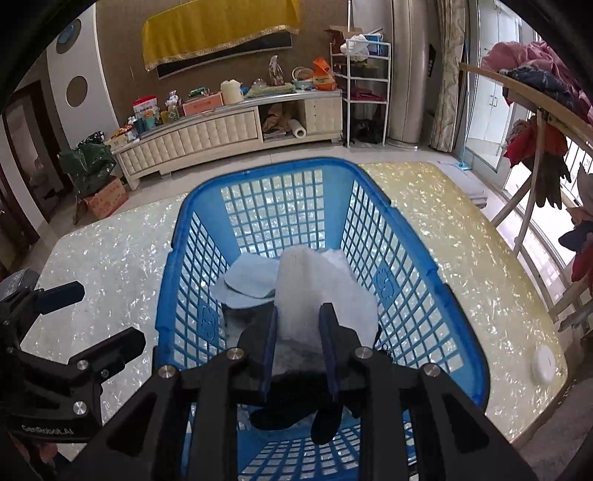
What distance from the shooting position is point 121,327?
0.241 m

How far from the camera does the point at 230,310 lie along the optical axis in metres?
0.160

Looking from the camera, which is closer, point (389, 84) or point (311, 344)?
point (311, 344)

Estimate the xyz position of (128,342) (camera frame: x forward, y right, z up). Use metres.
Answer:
(0.087, -0.089, -0.047)

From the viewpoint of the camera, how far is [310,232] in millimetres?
275

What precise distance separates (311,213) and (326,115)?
1.402 meters

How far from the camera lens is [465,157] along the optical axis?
1.312 meters

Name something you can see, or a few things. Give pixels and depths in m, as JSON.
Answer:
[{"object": "light blue towel", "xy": [248, 285], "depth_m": 0.168}, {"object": "blue basket", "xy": [386, 281], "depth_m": 0.179}, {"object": "white fluffy cloth", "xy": [311, 296], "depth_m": 0.126}, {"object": "dark garment", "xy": [293, 403], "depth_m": 0.131}]

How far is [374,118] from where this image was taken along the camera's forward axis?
1495 mm

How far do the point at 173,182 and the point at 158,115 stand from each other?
20.46 inches

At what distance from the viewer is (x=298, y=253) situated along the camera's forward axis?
5.06 inches

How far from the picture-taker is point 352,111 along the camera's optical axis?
4.648 feet

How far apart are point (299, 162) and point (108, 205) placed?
168.8cm

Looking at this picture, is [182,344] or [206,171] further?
[206,171]

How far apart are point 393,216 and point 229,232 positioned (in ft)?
0.566

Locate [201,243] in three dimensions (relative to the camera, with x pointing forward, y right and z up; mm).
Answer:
(196, -89, 8)

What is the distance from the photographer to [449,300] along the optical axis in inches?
4.18

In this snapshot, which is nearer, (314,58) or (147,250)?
(147,250)
